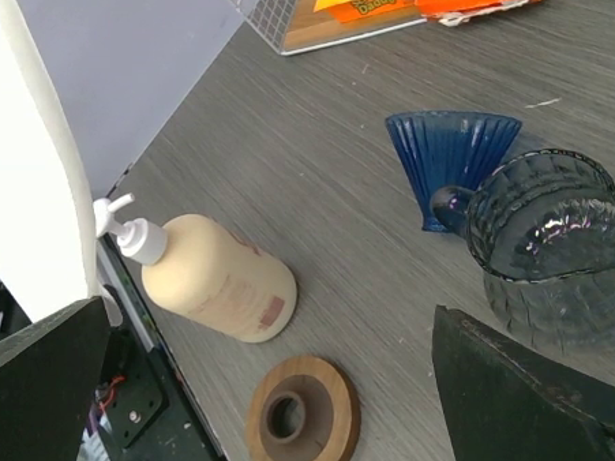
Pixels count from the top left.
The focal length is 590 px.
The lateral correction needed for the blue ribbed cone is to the right.
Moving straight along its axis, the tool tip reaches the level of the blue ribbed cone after 0.22 m.
